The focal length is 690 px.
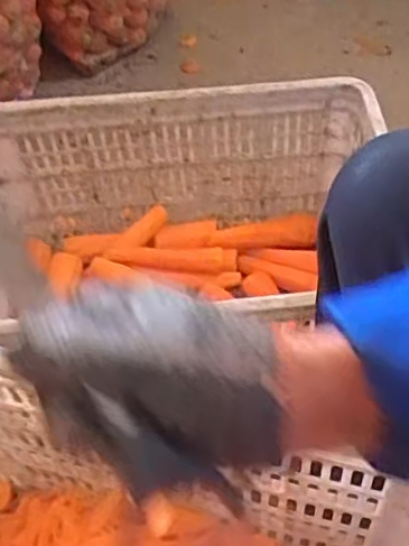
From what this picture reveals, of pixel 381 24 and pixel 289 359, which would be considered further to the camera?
pixel 381 24

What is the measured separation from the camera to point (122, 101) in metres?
0.921

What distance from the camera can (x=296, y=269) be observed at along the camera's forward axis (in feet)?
3.304

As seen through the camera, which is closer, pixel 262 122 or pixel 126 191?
pixel 262 122

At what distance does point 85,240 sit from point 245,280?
9.58 inches

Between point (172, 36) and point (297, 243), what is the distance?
0.668m

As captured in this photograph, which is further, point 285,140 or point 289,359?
point 285,140

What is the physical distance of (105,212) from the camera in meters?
1.087

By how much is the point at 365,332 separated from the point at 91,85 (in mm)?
1205

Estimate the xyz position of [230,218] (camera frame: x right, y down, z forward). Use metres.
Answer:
(0.042, -0.084, 1.093)

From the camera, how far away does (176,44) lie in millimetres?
1504

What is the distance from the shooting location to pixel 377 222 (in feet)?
1.408

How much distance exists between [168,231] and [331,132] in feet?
0.879

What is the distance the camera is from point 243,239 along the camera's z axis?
1022mm

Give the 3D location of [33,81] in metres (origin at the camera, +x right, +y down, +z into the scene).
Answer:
(-0.315, -0.351, 1.344)

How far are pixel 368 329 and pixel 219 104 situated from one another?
0.679m

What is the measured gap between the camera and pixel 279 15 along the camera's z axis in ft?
5.119

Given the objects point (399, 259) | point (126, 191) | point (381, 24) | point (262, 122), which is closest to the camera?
point (399, 259)

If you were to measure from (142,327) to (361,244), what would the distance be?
198 millimetres

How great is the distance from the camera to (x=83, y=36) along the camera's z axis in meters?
1.385

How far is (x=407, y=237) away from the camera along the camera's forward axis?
42.8 cm

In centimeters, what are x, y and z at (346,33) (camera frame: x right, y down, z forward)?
(29.9, -49.6, 147.7)

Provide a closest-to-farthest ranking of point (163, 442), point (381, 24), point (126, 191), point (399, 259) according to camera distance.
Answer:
point (163, 442)
point (399, 259)
point (126, 191)
point (381, 24)
